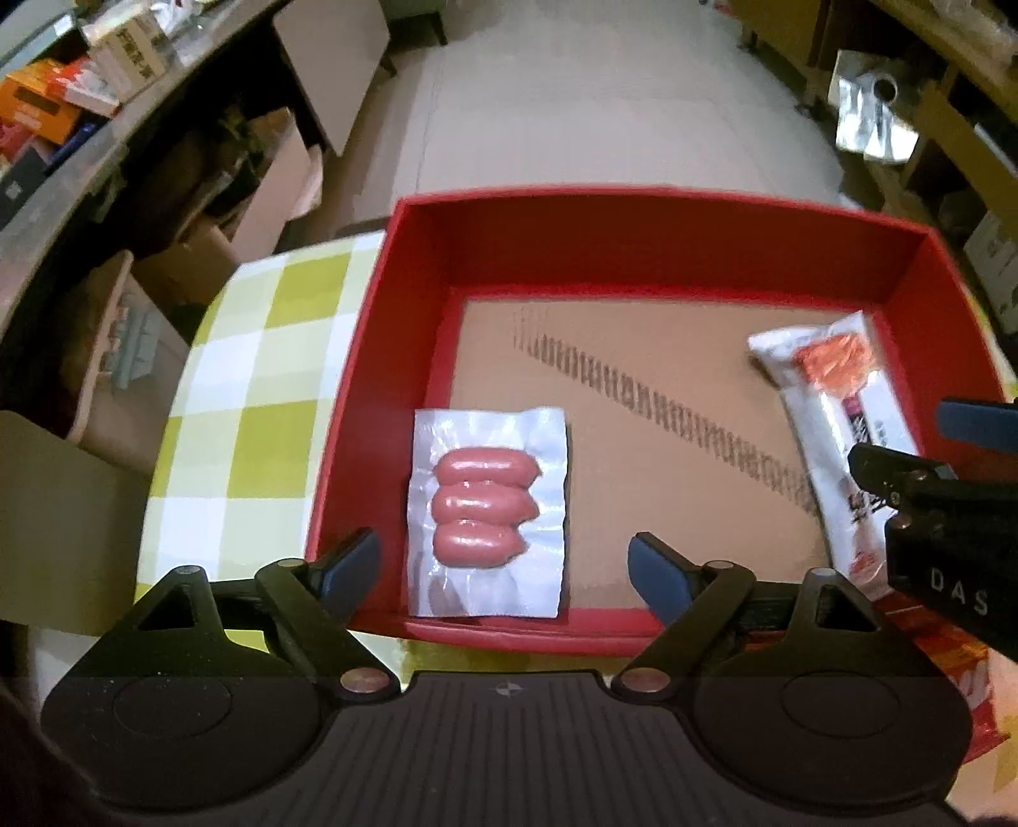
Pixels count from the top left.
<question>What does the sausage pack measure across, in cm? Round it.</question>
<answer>7</answer>
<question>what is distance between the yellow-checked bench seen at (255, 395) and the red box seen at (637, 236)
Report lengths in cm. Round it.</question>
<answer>23</answer>
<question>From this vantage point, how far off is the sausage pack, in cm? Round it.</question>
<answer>19</answer>
